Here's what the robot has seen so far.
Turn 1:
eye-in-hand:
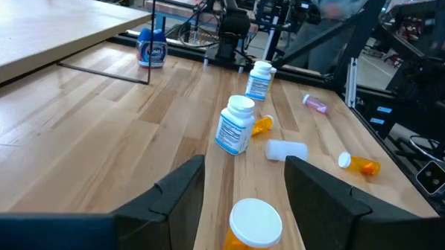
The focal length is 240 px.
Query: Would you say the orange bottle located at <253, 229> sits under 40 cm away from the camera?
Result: yes
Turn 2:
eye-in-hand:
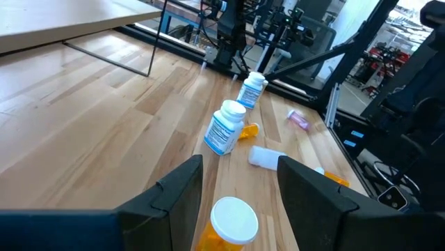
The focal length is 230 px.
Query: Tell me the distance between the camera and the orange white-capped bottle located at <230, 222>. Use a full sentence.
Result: Relative to the camera, the orange white-capped bottle located at <230, 222> sits at a depth of 19.9 cm.
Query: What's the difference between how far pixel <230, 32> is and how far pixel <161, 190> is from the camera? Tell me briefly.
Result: Relative to pixel <161, 190>, pixel <230, 32> is further back by 60.1 cm.
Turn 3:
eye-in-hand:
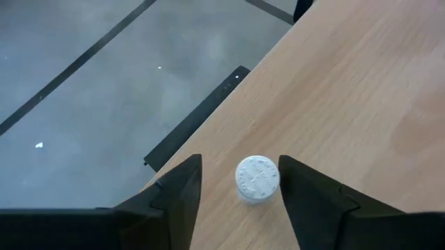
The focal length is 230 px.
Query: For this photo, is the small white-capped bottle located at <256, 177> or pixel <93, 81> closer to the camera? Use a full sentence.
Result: Checking the small white-capped bottle located at <256, 177> against pixel <93, 81>, the one with less depth is the small white-capped bottle located at <256, 177>.
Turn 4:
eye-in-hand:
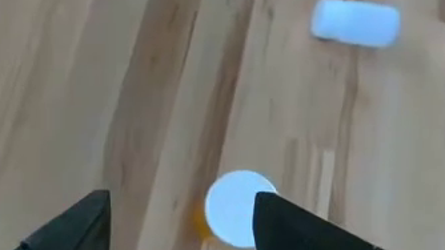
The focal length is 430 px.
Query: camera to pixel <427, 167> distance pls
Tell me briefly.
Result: The distance between the lens and pixel <427, 167> is 37.0 cm.
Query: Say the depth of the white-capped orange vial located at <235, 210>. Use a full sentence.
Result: The range from the camera to the white-capped orange vial located at <235, 210> is 25.5 cm.
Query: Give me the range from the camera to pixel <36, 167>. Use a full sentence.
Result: From the viewpoint of this photo, pixel <36, 167> is 29.7 cm away.
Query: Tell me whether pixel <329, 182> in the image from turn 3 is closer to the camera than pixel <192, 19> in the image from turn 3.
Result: yes
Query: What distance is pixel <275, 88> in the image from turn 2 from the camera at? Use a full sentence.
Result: Pixel <275, 88> in the image from turn 2 has a depth from the camera of 76.1 cm.
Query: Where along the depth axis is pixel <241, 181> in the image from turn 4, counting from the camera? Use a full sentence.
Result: The z-distance from the camera to pixel <241, 181> in the image from turn 4 is 26.1 cm.
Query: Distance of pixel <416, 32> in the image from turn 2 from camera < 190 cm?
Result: no
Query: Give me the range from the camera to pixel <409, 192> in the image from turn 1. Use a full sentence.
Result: Judging by eye, pixel <409, 192> in the image from turn 1 is 38.6 cm from the camera.
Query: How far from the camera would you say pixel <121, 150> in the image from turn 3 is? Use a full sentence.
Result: The estimated depth of pixel <121, 150> in the image from turn 3 from the camera is 124.2 cm.
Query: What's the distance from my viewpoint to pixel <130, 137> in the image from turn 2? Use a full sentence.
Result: From the lens, pixel <130, 137> in the image from turn 2 is about 33.8 cm away.
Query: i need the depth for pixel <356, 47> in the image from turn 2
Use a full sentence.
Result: Along the camera's viewing axis, pixel <356, 47> in the image from turn 2 is 67.0 cm out.
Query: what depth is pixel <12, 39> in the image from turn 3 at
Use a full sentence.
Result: Relative to the camera, pixel <12, 39> in the image from turn 3 sits at a depth of 159.7 cm.
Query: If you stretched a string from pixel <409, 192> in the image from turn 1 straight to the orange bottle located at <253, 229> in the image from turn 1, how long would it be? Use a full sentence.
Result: The real-world distance between pixel <409, 192> in the image from turn 1 and the orange bottle located at <253, 229> in the image from turn 1 is approximately 34.2 cm.
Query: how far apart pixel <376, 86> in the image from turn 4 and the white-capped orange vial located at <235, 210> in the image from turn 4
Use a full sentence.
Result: distance from pixel <376, 86> in the image from turn 4 to the white-capped orange vial located at <235, 210> in the image from turn 4 is roughly 19.3 cm
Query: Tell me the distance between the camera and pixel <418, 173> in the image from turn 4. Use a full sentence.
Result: Looking through the camera, pixel <418, 173> in the image from turn 4 is about 36.7 cm away.
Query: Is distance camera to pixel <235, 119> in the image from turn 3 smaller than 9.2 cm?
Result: no
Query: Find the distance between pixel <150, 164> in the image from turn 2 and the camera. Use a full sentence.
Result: The camera's distance to pixel <150, 164> in the image from turn 2 comes out to 30.8 cm.
